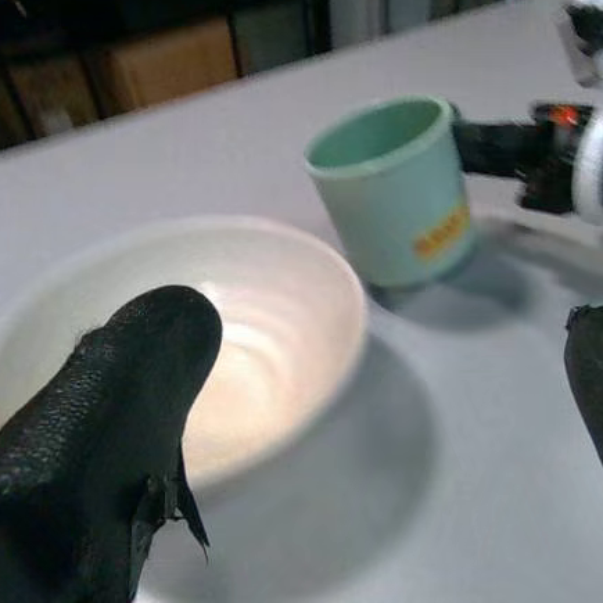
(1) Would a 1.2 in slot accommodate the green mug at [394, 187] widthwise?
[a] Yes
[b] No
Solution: b
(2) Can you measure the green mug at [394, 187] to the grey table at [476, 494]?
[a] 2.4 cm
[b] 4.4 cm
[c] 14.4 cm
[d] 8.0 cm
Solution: c
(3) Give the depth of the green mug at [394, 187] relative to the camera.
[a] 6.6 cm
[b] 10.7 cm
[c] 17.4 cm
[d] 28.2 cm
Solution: d
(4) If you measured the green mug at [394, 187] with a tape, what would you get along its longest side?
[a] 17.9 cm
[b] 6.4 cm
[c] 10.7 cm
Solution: c
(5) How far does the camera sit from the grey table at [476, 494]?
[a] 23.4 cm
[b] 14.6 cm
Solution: a
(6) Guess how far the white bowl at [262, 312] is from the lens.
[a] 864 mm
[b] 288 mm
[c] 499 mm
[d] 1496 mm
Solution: b
